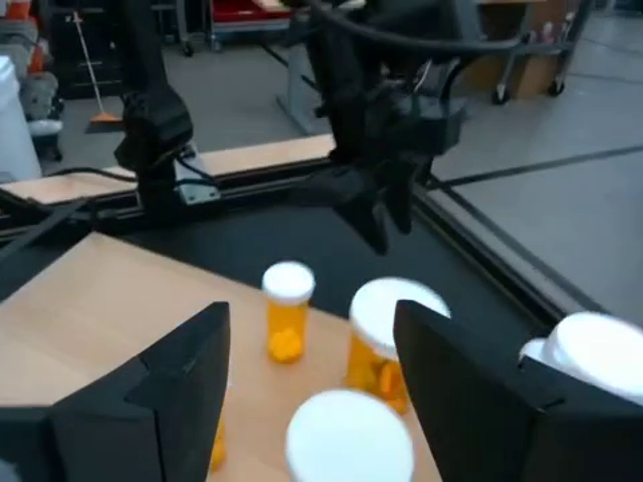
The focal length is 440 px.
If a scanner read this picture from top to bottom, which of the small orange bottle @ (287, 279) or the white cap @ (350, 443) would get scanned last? the white cap
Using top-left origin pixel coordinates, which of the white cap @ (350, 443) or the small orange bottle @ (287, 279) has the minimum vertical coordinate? the small orange bottle
